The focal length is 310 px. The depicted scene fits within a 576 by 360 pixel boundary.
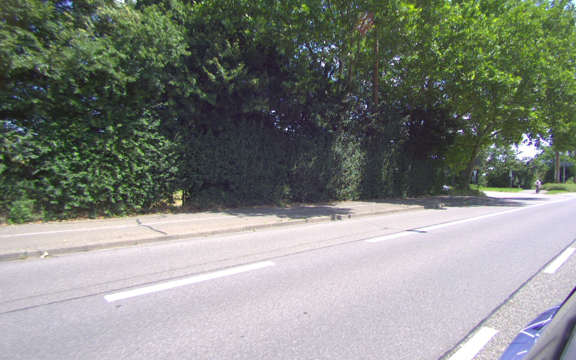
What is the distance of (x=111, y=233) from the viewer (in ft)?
24.7

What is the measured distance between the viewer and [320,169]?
1640 centimetres

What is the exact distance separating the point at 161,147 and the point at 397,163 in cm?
1631

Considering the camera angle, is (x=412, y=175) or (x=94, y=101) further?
(x=412, y=175)

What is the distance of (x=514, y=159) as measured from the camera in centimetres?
6938

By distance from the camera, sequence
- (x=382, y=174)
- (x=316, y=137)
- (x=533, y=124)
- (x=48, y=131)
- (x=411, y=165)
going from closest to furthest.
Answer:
1. (x=48, y=131)
2. (x=316, y=137)
3. (x=382, y=174)
4. (x=411, y=165)
5. (x=533, y=124)

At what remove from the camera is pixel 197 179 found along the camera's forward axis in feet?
39.9

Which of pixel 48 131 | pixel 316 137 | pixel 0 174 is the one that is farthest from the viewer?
pixel 316 137

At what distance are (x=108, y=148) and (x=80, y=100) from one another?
162 centimetres

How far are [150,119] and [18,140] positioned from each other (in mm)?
3737

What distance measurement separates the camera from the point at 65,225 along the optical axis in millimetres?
8339

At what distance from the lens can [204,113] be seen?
1218cm

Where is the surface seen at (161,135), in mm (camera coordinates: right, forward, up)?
(-4529, 11034, 1546)

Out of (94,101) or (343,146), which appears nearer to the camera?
(94,101)

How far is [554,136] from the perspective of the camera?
3153 cm

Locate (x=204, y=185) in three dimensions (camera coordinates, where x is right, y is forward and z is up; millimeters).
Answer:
(-3494, 12879, -206)

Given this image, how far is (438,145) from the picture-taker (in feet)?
81.6

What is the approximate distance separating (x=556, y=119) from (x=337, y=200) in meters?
18.7

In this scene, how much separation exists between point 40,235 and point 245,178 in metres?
7.65

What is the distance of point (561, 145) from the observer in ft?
91.8

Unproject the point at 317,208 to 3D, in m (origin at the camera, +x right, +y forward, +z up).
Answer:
(1.31, 13.99, -1.22)

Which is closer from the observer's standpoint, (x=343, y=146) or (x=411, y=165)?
(x=343, y=146)

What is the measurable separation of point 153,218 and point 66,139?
11.2ft
